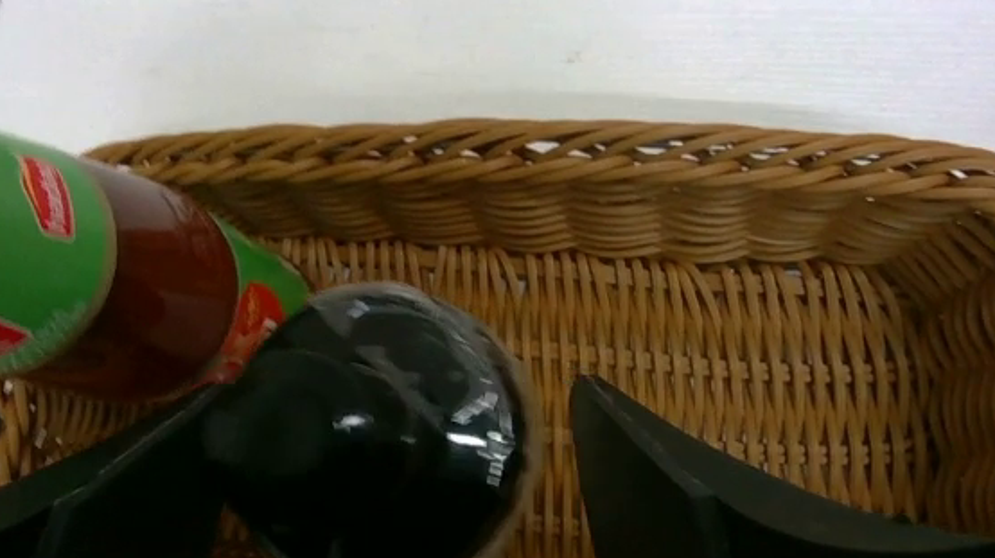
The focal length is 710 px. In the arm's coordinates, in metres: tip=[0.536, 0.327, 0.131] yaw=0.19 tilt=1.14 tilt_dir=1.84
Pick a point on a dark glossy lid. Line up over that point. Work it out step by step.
Dark glossy lid: pixel (369, 433)
Where the gripper would land: (401, 395)
Gap right in the image ~ 0.007 m, ignoring height (the point only appears left of the landing spot because of the viewpoint)
Gap up in the image ~ -0.013 m
Image right, in the arm's axes = (cos(yaw), sin(yaw)) = (cos(0.19), sin(0.19)) = (0.982, 0.189)
Image up, in the arm's axes = (-sin(yaw), cos(yaw)) = (-0.189, 0.982)
Move = gap right * image right + gap up * image up = 0.007 * (0.982, 0.189) + (-0.013) * (-0.189, 0.982) = (0.009, -0.011) m
New position = tip + move = (0.536, 0.327) + (0.009, -0.011) = (0.545, 0.316) m
Distance to move = sqrt(0.009**2 + (-0.011)**2) = 0.014 m
Lined up before moving (within 0.02 m)? 0.014 < 0.02, so yes
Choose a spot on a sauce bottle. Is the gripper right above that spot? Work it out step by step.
Sauce bottle: pixel (45, 271)
Where the gripper would land: (401, 395)
Gap right in the image ~ -0.046 m
Gap up in the image ~ 0.014 m
Image right, in the arm's axes = (cos(yaw), sin(yaw)) = (cos(0.19), sin(0.19)) = (0.982, 0.189)
Image up, in the arm's axes = (-sin(yaw), cos(yaw)) = (-0.189, 0.982)
Move = gap right * image right + gap up * image up = -0.046 * (0.982, 0.189) + 0.014 * (-0.189, 0.982) = (-0.048, 0.005) m
New position = tip + move = (0.536, 0.327) + (-0.048, 0.005) = (0.488, 0.332) m
Distance to move = sqrt((-0.048)**2 + 0.005**2) = 0.048 m
Lined up (within 0.02 m)? 0.048 >= 0.02, so no
